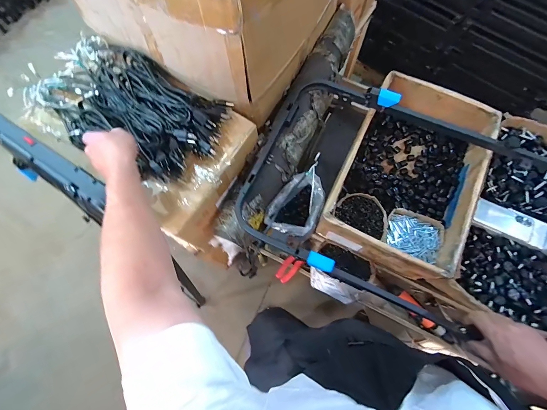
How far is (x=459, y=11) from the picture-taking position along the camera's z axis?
50.15 inches

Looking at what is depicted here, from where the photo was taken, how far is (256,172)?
0.699 m

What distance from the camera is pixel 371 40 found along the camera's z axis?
170.9 cm

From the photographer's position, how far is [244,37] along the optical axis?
1.737ft

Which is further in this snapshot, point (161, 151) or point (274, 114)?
point (274, 114)

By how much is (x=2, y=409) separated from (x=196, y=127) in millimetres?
1805

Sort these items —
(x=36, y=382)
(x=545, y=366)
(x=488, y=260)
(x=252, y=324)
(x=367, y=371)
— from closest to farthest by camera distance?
1. (x=367, y=371)
2. (x=545, y=366)
3. (x=488, y=260)
4. (x=252, y=324)
5. (x=36, y=382)

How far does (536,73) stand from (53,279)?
264.0 centimetres

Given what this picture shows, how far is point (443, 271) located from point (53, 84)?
110.6 centimetres

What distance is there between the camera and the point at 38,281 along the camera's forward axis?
1.508m

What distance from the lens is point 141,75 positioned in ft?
2.275

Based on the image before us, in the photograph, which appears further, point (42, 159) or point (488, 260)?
point (488, 260)

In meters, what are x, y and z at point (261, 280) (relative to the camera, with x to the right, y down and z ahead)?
(-0.071, 0.438, 1.584)

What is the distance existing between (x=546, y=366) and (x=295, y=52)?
0.818m

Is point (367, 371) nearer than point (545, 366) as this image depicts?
Yes

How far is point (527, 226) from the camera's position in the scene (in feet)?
2.562

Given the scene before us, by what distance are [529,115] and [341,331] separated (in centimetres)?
161.5

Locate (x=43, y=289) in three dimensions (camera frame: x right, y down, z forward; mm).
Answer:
(-1262, 463, 1504)

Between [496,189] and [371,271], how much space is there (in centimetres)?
45.8

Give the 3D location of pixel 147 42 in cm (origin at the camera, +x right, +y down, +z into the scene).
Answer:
(-31.1, -40.2, 67.8)

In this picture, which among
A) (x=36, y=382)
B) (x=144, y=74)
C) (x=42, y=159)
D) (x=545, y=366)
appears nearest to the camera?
(x=545, y=366)

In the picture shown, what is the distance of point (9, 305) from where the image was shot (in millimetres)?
1445

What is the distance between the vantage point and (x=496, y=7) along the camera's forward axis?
1.161 m
